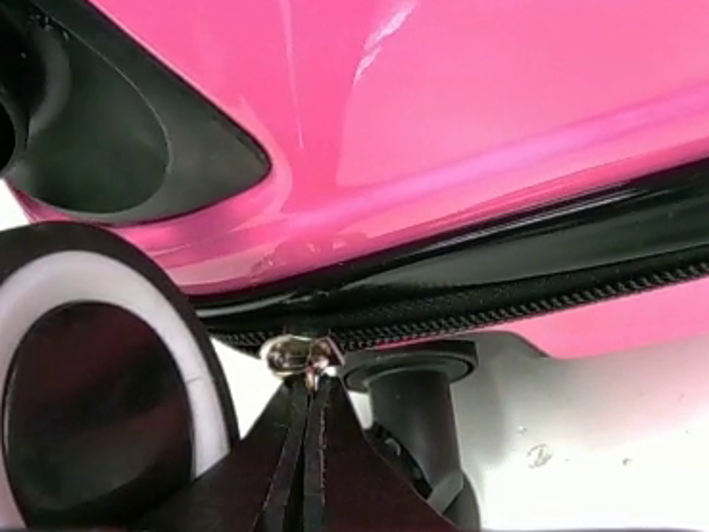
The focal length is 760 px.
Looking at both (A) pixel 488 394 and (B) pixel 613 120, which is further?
(A) pixel 488 394

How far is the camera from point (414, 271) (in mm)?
171

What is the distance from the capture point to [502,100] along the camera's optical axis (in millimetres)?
132

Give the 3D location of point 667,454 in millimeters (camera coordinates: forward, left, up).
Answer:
(218, -91, -55)

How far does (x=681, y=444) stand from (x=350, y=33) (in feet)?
0.533

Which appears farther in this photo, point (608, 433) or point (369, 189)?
point (608, 433)

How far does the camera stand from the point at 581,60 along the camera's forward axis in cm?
12.6

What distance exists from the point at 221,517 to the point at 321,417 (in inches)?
1.56

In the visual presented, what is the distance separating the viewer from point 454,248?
0.540 ft

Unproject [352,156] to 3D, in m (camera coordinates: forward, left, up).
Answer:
(0.142, 0.000, 0.020)

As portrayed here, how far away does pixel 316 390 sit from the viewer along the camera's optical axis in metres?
0.135

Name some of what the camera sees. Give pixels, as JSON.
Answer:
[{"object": "wheel", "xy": [79, 406]}, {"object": "zipper", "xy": [646, 287]}]

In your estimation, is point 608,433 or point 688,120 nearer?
point 688,120

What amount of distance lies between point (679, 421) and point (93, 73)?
0.183 metres

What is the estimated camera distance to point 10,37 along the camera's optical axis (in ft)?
0.409

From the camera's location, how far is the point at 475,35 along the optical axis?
120mm

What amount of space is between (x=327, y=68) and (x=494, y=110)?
0.031 meters

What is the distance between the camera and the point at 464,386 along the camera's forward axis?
0.837ft
